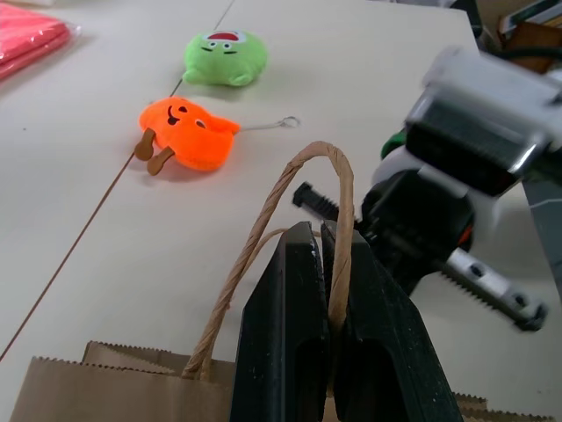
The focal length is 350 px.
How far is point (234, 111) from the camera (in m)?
0.389
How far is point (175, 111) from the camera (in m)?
0.310
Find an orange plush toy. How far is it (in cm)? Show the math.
Pixel: (190, 135)
Endpoints: (140, 123), (223, 162)
Span in pixels = sqrt((223 - 140)^2 + (162 - 123)^2) = 92 px
Physical span: about 8.6 cm
Depth = focal length * physical span / span in pixels = 350 * 8.6 / 92 = 32.7 cm
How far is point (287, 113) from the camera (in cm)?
39.1
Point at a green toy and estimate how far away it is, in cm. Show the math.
Pixel: (221, 57)
Endpoints: (184, 55), (266, 59)
Span in pixels = sqrt((266 - 184)^2 + (59 - 55)^2) = 82 px
Physical span: about 9.4 cm
Depth = focal length * physical span / span in pixels = 350 * 9.4 / 82 = 40.1 cm
